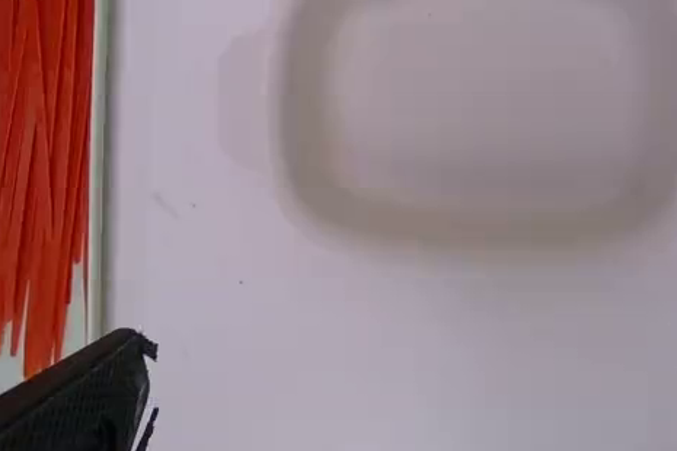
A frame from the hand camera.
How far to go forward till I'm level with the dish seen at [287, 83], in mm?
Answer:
Approximately 183 mm
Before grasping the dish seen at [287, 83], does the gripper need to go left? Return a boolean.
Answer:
True
